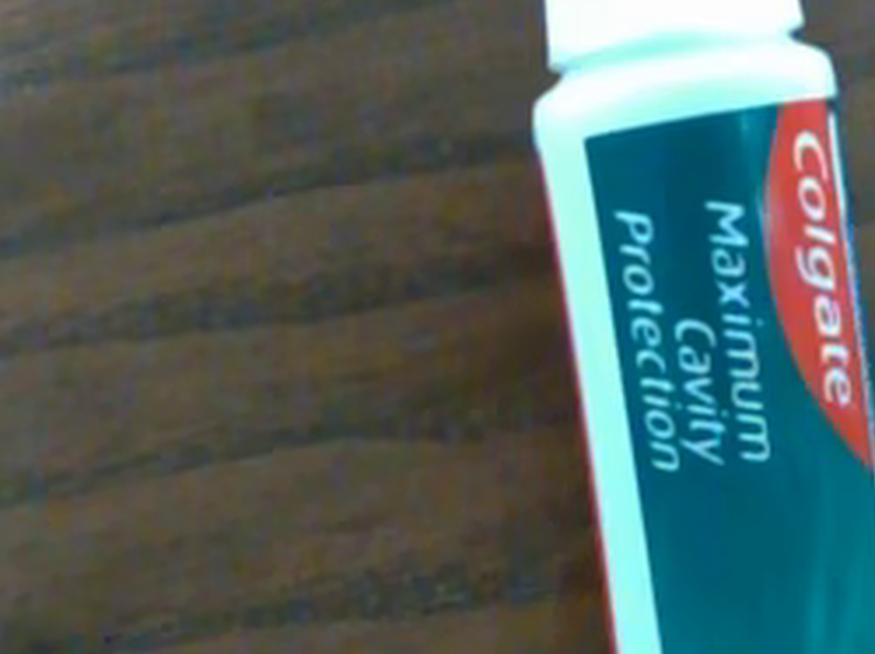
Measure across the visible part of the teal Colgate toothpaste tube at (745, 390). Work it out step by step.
True span ~ 1.9 cm
Endpoints: (586, 413), (867, 373)
Span in pixels = sqrt((867 - 586)**2 + (413 - 373)**2) = 284 px
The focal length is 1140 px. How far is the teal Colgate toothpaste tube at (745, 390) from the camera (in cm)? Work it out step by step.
Distance from the camera = focal length * true span / span in pixels = 1140 * 1.9 / 284 = 7.6 cm
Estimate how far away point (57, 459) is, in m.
0.097
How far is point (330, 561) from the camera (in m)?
0.098
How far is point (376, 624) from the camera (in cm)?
9.8
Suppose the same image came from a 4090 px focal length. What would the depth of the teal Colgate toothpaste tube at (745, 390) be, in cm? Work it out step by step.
Distance from the camera = focal length * true span / span in pixels = 4090 * 1.9 / 284 = 27.4 cm
